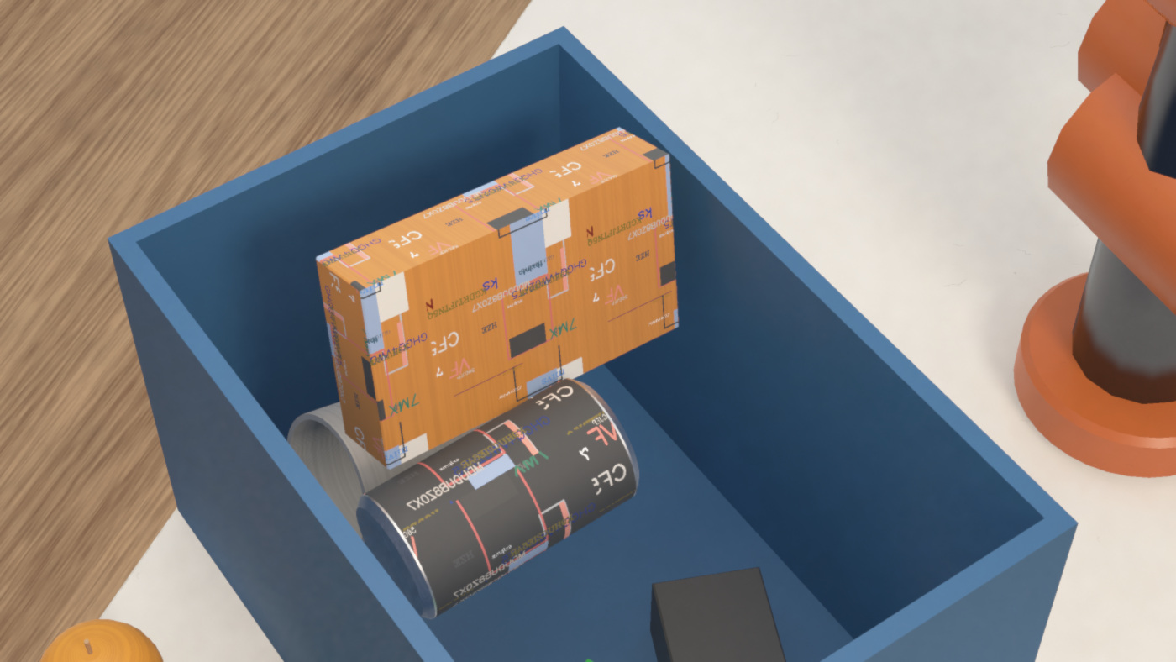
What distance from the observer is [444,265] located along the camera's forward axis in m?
0.93

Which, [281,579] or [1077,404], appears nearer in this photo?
[281,579]

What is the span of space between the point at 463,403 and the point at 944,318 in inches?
14.97

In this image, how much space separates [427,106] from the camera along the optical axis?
1033 millimetres

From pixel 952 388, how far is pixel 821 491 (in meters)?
0.19

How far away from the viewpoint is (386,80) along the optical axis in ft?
7.79

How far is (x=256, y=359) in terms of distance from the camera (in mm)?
1082

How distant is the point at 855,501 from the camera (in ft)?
3.32

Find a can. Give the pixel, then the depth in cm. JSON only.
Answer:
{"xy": [499, 496], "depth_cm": 94.8}

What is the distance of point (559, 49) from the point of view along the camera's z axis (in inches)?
41.88

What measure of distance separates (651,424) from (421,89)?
125.4 cm

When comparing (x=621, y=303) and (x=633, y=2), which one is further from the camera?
(x=633, y=2)

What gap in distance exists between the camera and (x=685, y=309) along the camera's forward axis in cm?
107.8

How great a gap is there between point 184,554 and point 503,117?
0.965ft

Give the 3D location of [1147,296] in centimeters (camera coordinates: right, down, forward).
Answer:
(29.2, -1.8, 108.5)

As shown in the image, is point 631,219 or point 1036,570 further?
point 631,219

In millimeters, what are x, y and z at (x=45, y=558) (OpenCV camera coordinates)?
(-510, 214, 1952)

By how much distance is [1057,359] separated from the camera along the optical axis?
1.17 metres
